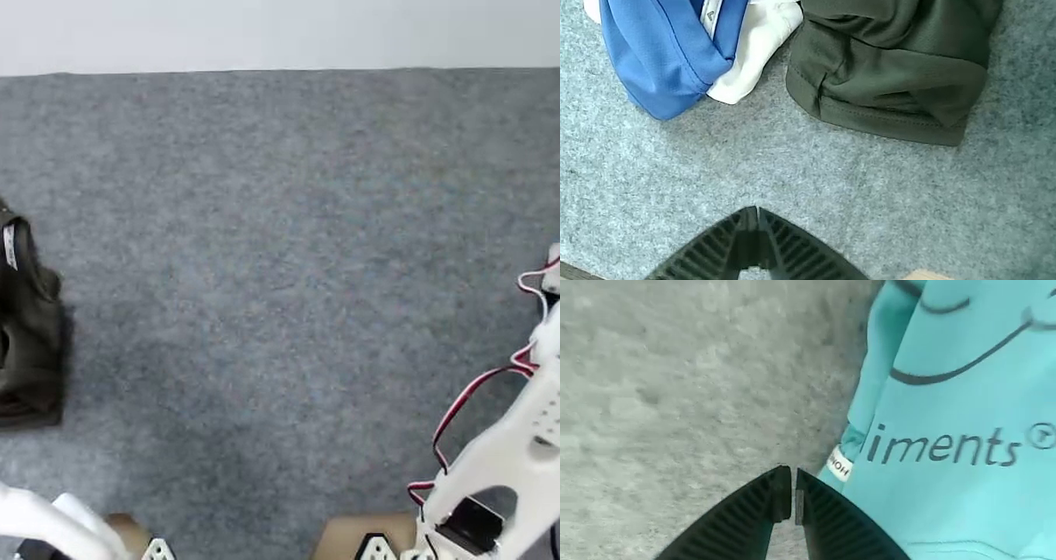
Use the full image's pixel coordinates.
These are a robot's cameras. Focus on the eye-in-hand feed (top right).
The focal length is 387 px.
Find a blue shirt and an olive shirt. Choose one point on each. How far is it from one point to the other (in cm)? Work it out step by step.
Blue shirt: at (661, 20), depth: about 22.3 cm
Olive shirt: at (894, 37), depth: about 21.1 cm
Difference across the image: about 13.0 cm
Depth difference = 22.3 - 21.1 = 1.2 cm
Straight-line distance = sqrt(difference across the image^2 + depth difference^2) = sqrt(13.0^2 + 1.2^2) = 13.1 cm
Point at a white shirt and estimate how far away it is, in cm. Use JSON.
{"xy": [756, 37], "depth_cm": 23.4}
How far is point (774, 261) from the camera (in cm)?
10.6
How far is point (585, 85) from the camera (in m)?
0.296
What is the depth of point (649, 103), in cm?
24.6
